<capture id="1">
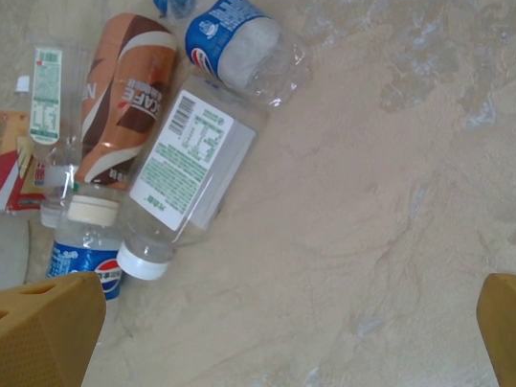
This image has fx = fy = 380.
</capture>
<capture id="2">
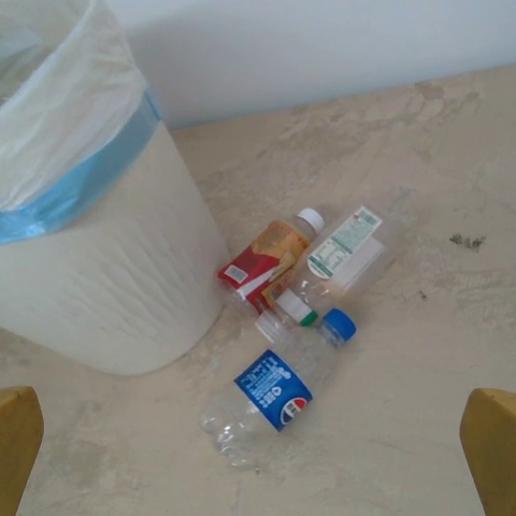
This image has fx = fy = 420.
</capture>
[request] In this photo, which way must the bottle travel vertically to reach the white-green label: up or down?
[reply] Up.
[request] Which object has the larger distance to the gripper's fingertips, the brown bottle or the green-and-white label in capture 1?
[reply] The green-and-white label.
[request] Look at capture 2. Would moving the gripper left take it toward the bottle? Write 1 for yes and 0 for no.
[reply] 0
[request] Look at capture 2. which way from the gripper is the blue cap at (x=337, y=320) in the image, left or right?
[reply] Right.
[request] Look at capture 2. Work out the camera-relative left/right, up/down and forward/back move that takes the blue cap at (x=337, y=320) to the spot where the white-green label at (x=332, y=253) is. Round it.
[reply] 0 inches to the left, 2 inches up, 0 inches forward.
